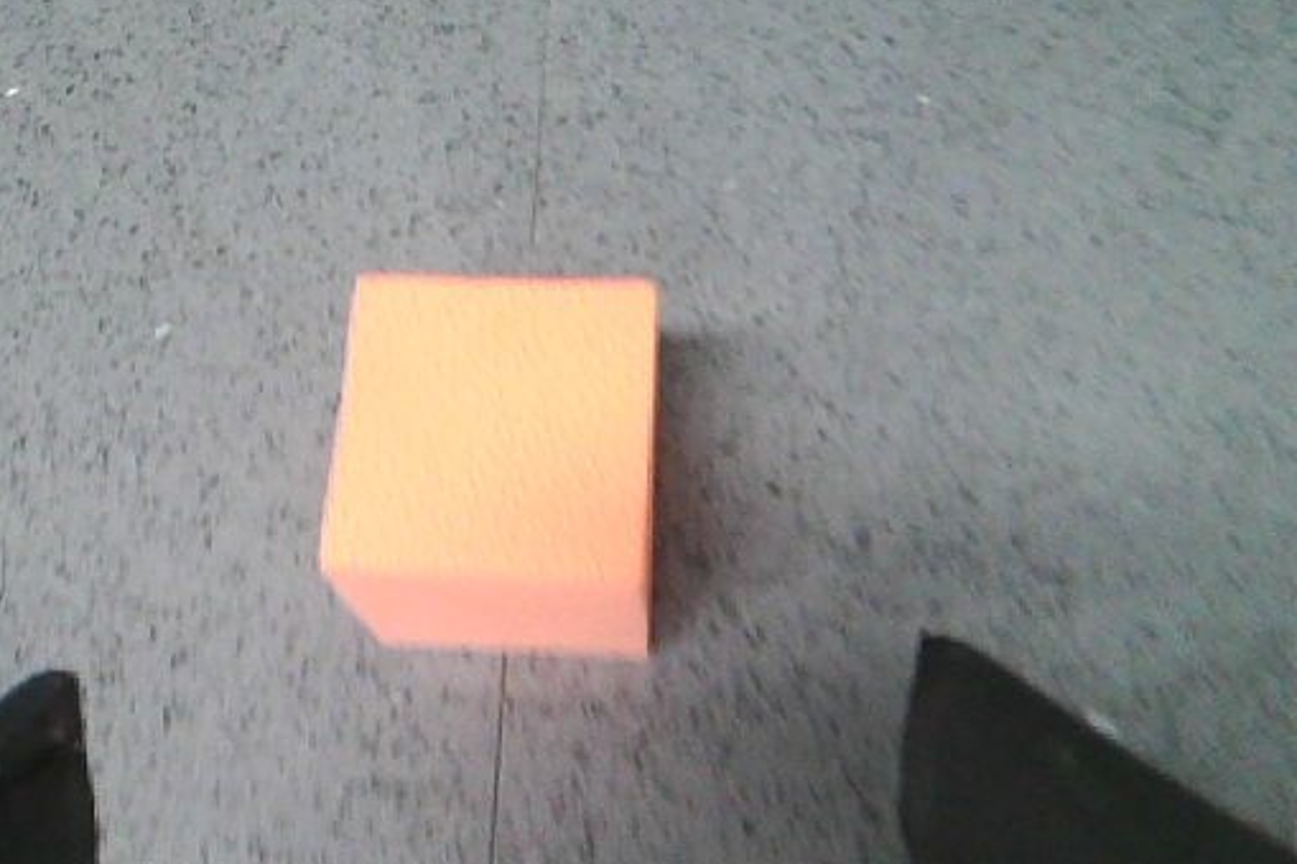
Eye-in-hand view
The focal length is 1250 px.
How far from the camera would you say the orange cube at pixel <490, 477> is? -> 23.2 cm
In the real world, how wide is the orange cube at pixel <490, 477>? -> 6.0 cm
